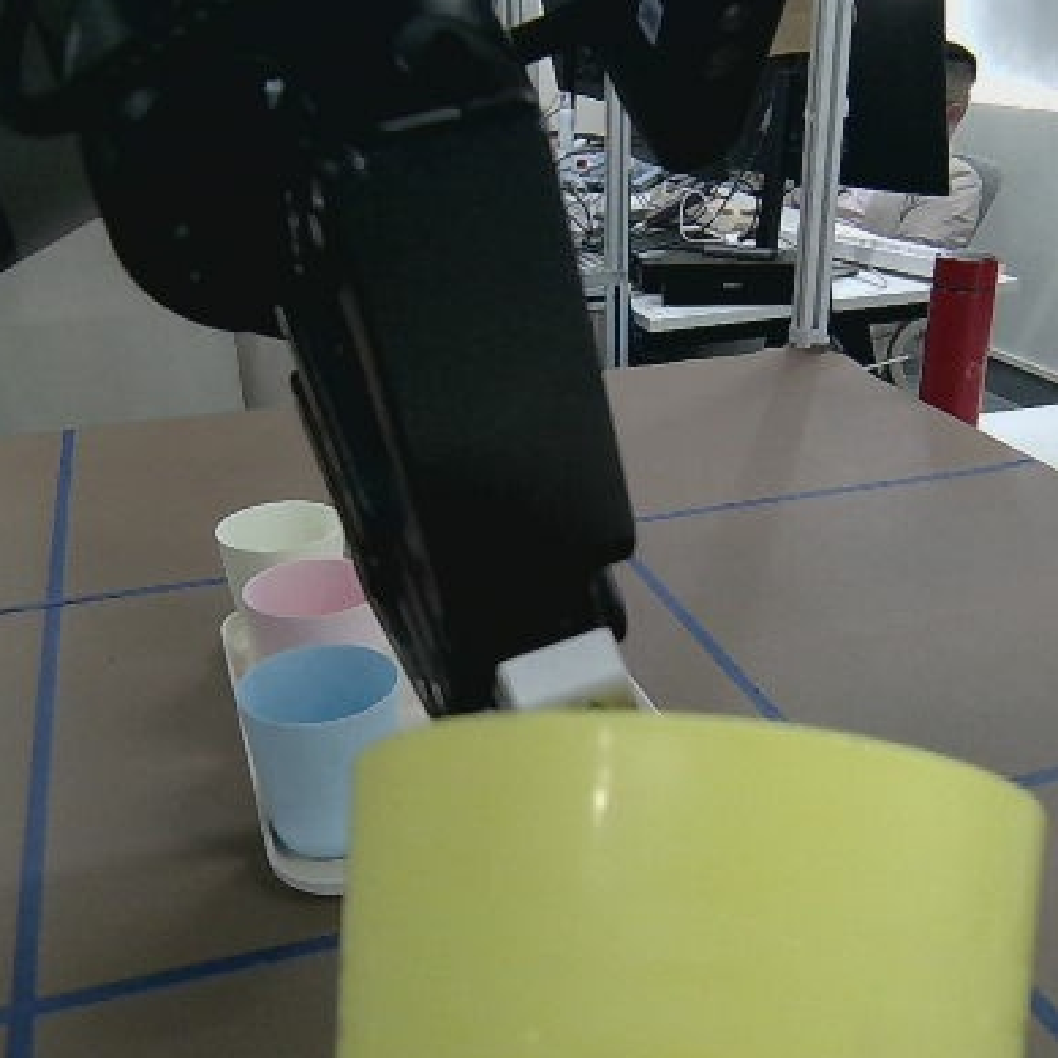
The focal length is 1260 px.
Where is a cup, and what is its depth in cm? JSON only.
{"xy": [686, 975], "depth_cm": 12.6}
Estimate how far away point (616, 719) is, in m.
0.13
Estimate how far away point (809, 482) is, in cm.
105.0
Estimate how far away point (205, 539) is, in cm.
95.9
